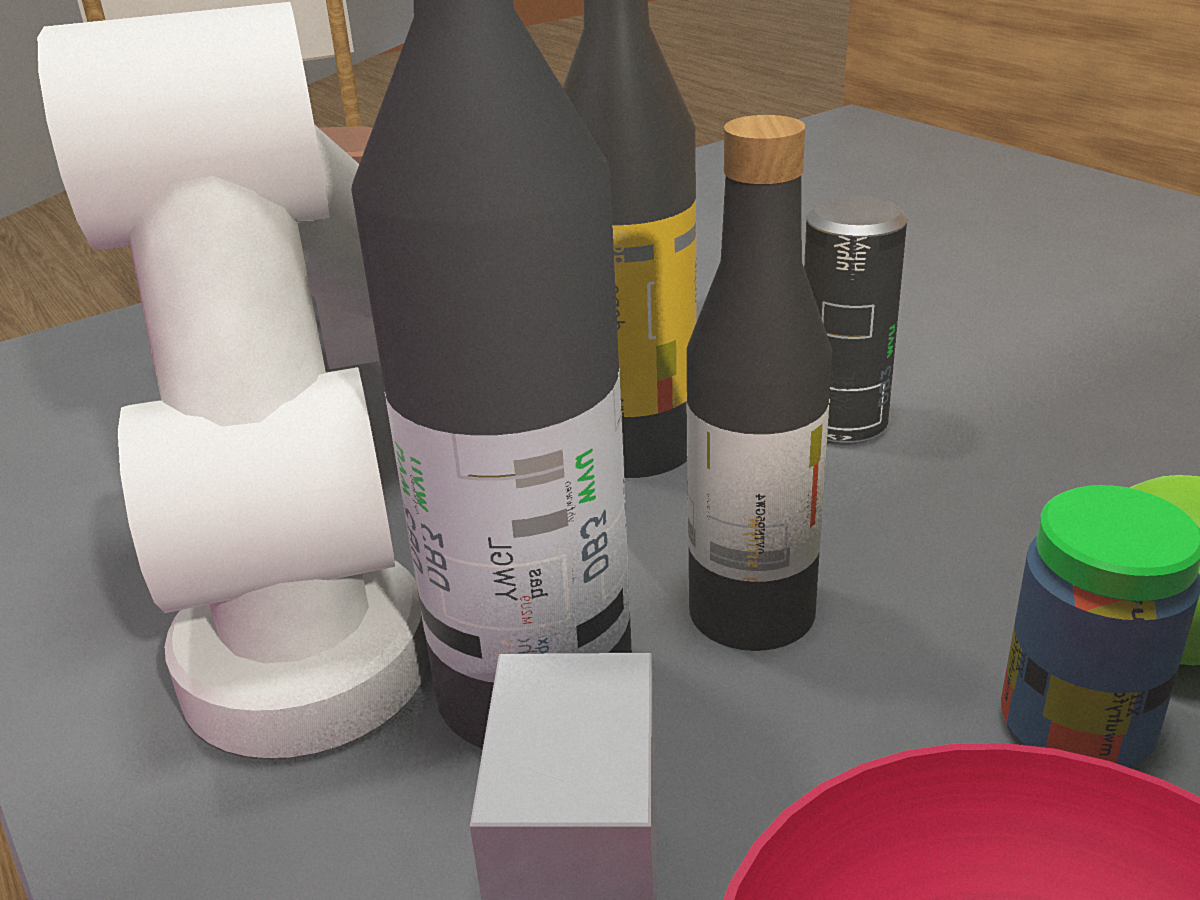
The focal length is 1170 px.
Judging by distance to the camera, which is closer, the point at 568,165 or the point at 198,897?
the point at 568,165

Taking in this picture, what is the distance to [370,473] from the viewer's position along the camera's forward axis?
447mm

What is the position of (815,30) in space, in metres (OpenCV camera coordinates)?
(0.924, -1.799, 4.997)

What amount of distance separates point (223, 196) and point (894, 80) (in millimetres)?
933

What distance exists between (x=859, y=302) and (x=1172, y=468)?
0.197 m

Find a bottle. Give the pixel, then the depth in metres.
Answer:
(757, 405), 0.463 metres

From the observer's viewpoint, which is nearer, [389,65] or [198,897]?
[198,897]

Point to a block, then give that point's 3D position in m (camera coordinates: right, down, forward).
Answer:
[568, 780], at (-0.010, 0.102, 0.358)

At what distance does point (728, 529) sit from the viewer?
499 mm

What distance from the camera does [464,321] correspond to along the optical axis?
379 millimetres

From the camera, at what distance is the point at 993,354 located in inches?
29.99

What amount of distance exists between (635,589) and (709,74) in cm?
418.6

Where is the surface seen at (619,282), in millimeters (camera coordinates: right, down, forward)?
(10, -85, 595)

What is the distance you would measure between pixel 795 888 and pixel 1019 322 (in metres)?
0.527

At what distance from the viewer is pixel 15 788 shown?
0.481 meters

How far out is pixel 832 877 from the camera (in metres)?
0.391

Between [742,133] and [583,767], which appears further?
[742,133]

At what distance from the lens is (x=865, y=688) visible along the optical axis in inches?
19.94

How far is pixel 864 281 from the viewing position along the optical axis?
0.618 metres
